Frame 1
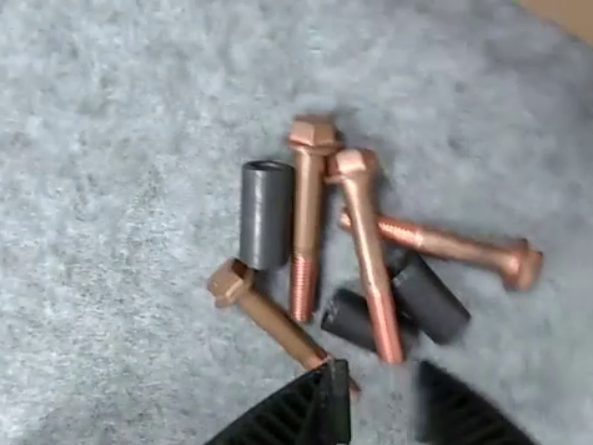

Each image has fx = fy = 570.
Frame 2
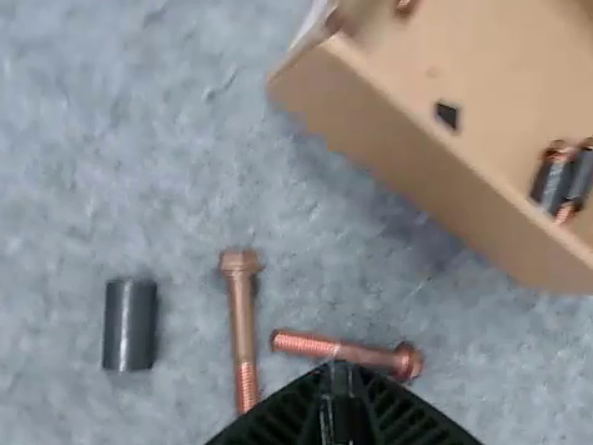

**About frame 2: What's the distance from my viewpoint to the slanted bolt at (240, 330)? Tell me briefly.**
Its depth is about 228mm.

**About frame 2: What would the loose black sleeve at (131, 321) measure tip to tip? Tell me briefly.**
I'd say 34mm.

